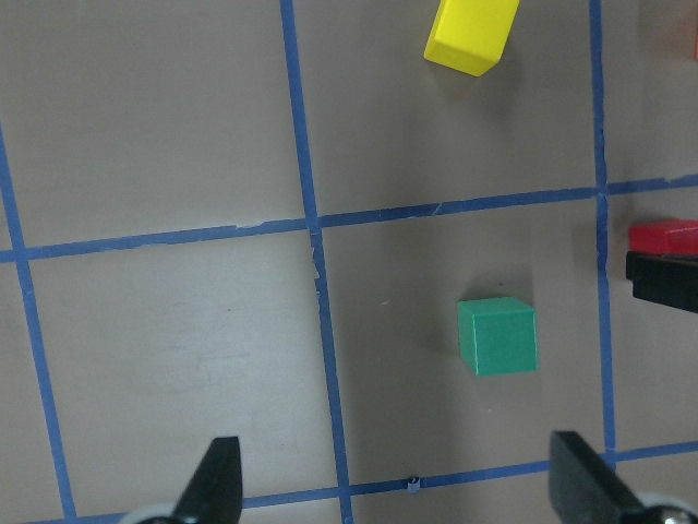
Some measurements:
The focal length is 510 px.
### Verify: width of the green block @ column 496, row 335 > 5 cm? (Y/N)
Y.

### Estimate how far the green block @ column 496, row 335 lies from the yellow block @ column 471, row 33 in the physical scene.
21.9 cm.

